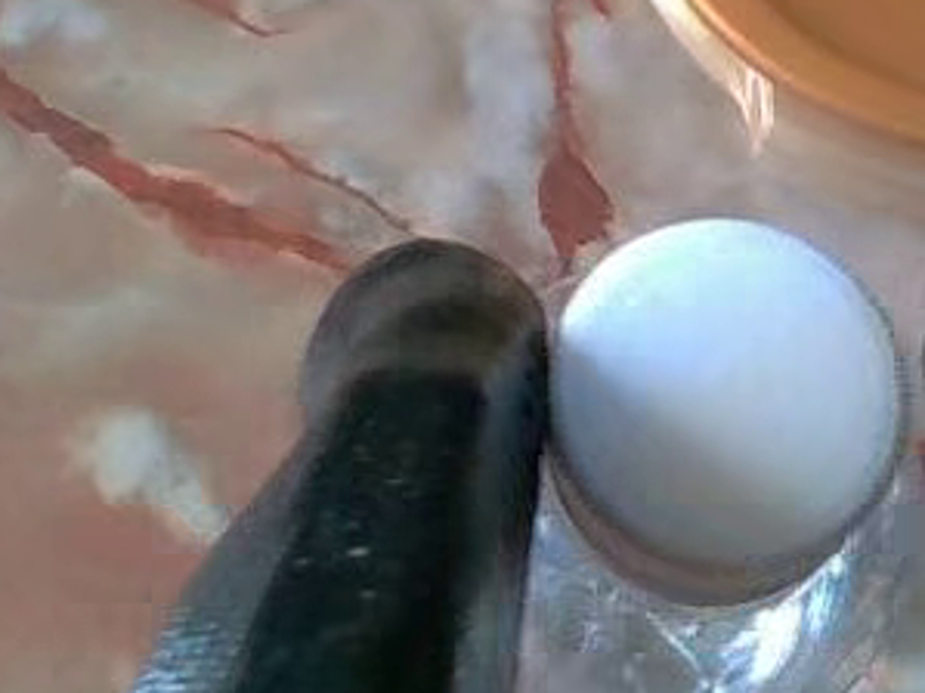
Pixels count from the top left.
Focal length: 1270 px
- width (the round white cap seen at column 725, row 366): 2.7 centimeters
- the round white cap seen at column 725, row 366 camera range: 9.6 centimeters
